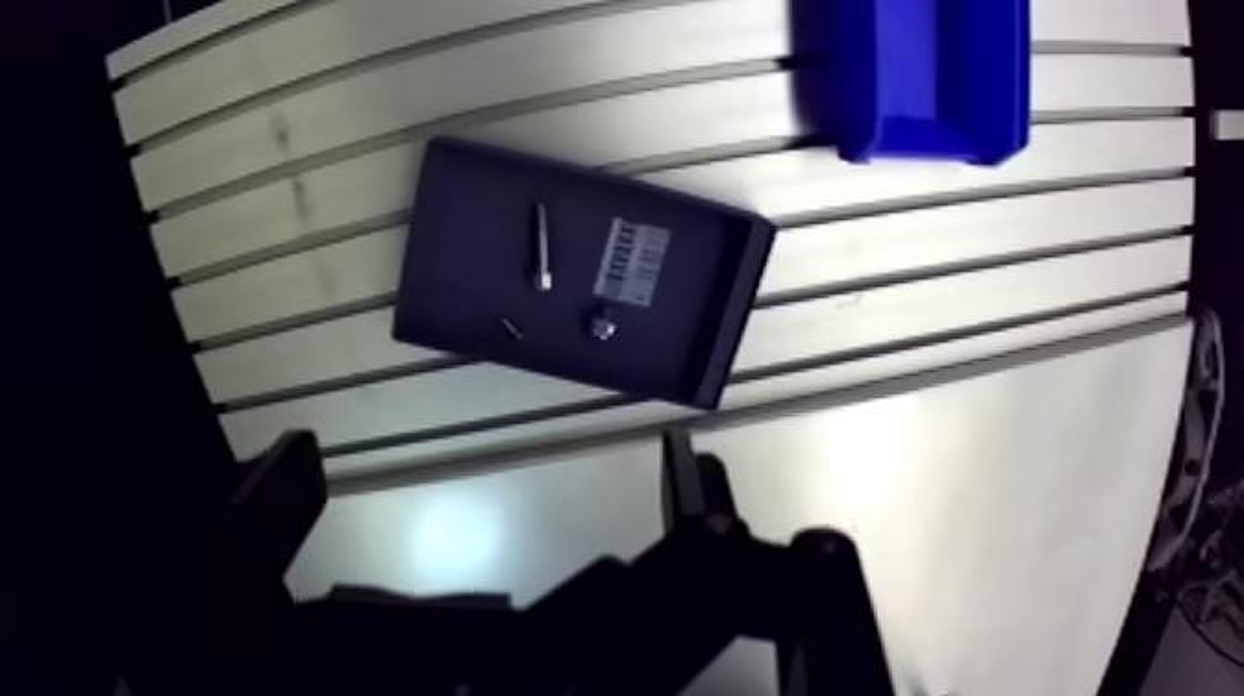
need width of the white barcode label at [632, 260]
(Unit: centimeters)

I'd put it at 3.5 cm.

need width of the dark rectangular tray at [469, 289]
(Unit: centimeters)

I'd put it at 12.7 cm.

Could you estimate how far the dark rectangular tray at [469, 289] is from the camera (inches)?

Depth: 17.2 in.

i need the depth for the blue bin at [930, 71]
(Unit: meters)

Roughly 0.395 m from the viewpoint.

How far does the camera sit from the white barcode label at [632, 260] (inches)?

Depth: 17.1 in.

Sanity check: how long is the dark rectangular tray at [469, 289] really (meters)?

Maybe 0.210 m.

